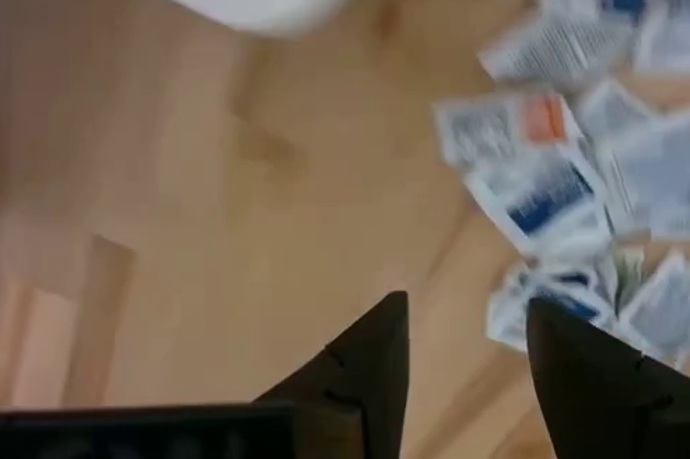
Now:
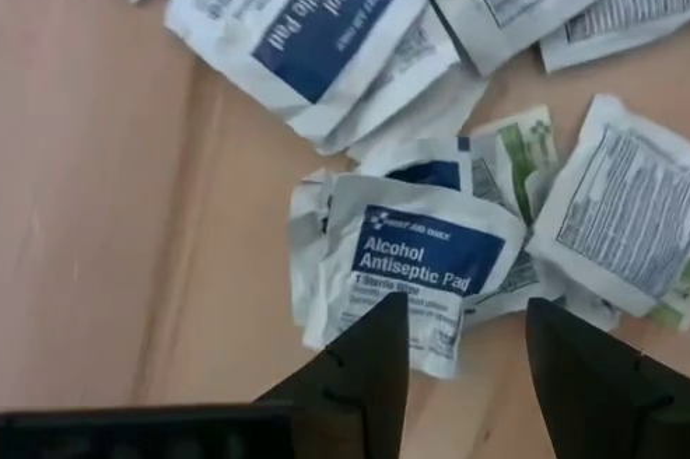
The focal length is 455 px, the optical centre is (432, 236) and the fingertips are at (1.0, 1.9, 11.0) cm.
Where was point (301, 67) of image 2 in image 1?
[528, 221]
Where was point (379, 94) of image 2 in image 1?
[563, 239]
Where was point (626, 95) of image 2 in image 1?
[689, 255]
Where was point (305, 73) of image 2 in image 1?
[529, 224]
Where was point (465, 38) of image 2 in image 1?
[615, 223]
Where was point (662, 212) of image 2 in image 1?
[686, 315]
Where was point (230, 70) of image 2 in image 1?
[492, 216]
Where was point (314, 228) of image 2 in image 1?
[509, 290]
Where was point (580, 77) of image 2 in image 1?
[668, 243]
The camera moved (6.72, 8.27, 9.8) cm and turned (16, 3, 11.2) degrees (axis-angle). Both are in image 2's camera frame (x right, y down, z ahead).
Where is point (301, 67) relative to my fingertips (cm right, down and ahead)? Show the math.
Same point in image 1: (528, 221)
Lens distortion: small
Without the rotation = (528, 221) rotated by (-16, -3, -11.2) degrees = (513, 332)
Parallax in y = 332 - 67 = 265 px
Pixels from centre = 332 - 236 = 96 px
Depth = (focal length * move down - pixels from centre * move ahead) / parallax = (455 * 8.27 - 96 * 9.8) / 265 = (3762.85 - 940.8) / 265 = 2822.05 / 265 = 10.6 cm
Right of the camera = (x - centre x) * depth / focal length = (301 - 432) * 10.6 / 455 = -3.1 cm
Down from the camera = (y - centre y) * depth / focal length = (67 - 236) * 10.6 / 455 = -3.9 cm
Offset = (right, down, depth) - fingertips = (-3.1, -3.9, 10.6) - (1.0, 1.9, 11.0) = (-4.1, -5.8, -0.4) cm
Between the fingers? no
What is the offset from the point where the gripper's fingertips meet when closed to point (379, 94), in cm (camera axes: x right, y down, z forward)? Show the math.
Same point in image 1: (563, 239)
Lens distortion: small
Without the rotation = (563, 239) rotated by (-16, -3, -11.2) degrees = (552, 344)
Parallax in y = 344 - 94 = 250 px
Pixels from centre = 344 - 236 = 108 px
Depth = (focal length * move down - pixels from centre * move ahead) / parallax = (455 * 8.27 - 108 * 9.8) / 250 = (3762.85 - 1058.4) / 250 = 2704.45 / 250 = 10.8 cm
Right of the camera = (x - centre x) * depth / focal length = (379 - 432) * 10.8 / 455 = -1.3 cm
Down from the camera = (y - centre y) * depth / focal length = (94 - 236) * 10.8 / 455 = -3.4 cm
Offset = (right, down, depth) - fingertips = (-1.3, -3.4, 10.8) - (1.0, 1.9, 11.0) = (-2.3, -5.3, -0.2) cm
Between the fingers? no
